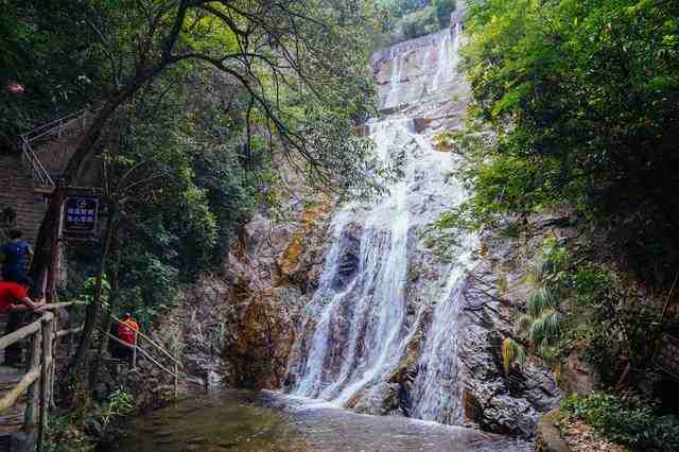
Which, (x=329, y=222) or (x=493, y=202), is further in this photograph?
(x=329, y=222)

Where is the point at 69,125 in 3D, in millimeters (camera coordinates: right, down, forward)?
(-6893, -2560, 12133)

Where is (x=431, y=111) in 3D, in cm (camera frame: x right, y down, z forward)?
(447, -556, 2316)

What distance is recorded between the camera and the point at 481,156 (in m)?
9.16

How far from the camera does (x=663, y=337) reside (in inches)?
245

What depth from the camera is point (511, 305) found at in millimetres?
10055

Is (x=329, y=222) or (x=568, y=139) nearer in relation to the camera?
(x=568, y=139)

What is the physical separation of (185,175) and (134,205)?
2385 mm

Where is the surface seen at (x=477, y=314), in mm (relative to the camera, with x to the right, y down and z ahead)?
(3025, 1935, 10383)

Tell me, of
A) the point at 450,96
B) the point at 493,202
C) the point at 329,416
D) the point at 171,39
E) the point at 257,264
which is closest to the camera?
the point at 171,39

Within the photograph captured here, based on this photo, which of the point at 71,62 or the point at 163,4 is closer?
the point at 163,4

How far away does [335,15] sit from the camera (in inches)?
287

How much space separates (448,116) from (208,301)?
545 inches

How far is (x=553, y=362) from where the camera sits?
8.20m

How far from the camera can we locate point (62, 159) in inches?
489

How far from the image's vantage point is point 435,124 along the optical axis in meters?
22.0

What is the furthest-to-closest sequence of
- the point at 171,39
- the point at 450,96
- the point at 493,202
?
the point at 450,96 → the point at 493,202 → the point at 171,39

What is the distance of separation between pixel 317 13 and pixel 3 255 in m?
5.40

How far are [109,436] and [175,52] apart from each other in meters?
7.37

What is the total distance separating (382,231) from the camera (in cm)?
1603

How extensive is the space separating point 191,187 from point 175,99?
2329 millimetres

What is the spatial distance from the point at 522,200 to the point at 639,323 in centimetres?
238

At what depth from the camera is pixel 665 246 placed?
697 cm
